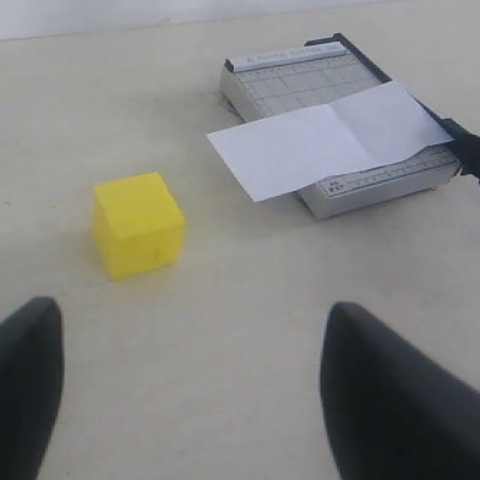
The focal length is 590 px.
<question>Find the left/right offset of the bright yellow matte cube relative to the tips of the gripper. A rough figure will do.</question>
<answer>The lateral offset of the bright yellow matte cube from the gripper fingertips is 4 cm left.</answer>
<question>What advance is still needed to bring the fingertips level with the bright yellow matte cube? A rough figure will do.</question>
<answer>Measured along the approach axis, the fingertips are short of the bright yellow matte cube by 35 cm.</answer>
